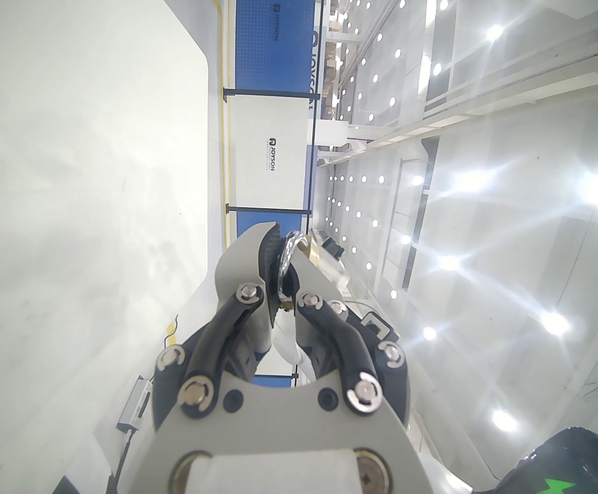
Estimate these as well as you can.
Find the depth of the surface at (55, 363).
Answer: 8.3 inches
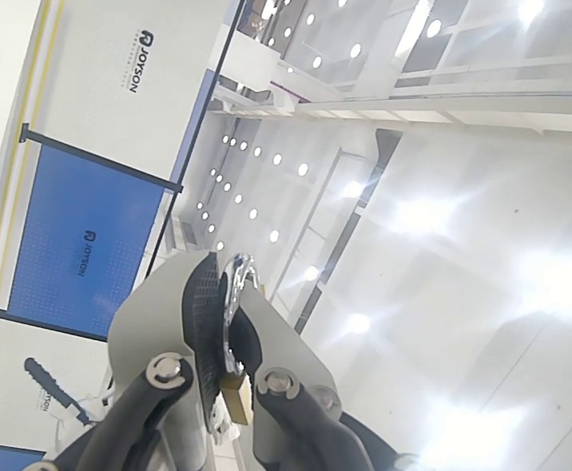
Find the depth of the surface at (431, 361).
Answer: 200.0 inches
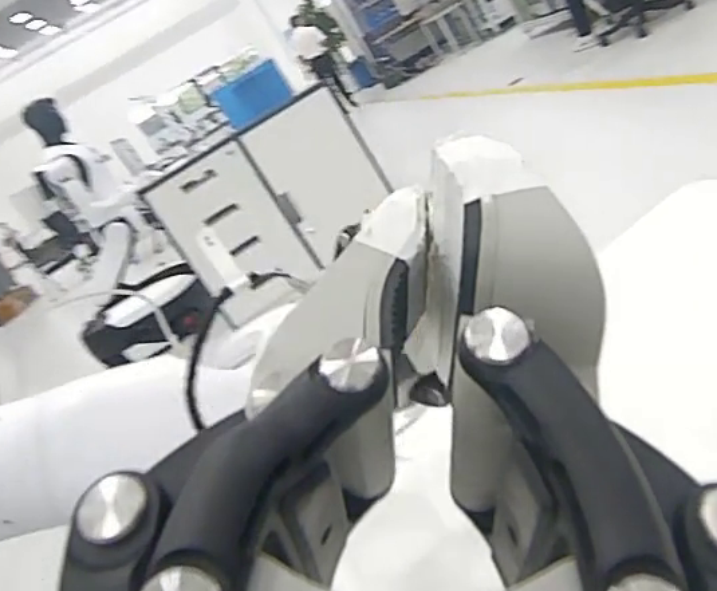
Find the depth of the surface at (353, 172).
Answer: 99.9 inches
